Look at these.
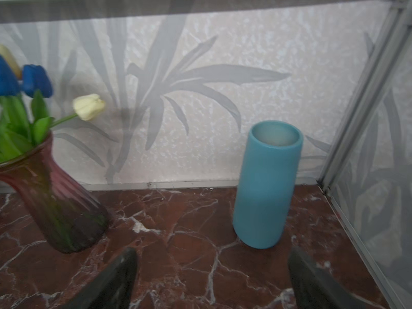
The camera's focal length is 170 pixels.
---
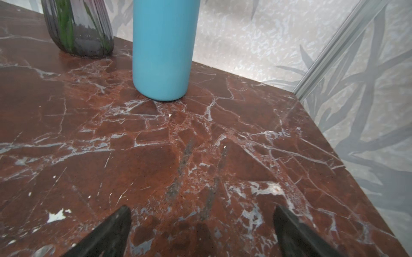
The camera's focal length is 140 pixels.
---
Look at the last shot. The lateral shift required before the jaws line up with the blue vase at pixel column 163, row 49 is 51 millimeters to the left.
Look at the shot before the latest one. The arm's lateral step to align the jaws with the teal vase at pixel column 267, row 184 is 83 millimeters to the right.
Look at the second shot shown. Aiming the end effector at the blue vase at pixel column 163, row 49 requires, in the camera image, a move up.
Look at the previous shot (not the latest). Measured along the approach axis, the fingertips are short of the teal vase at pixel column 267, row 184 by 140 millimeters.
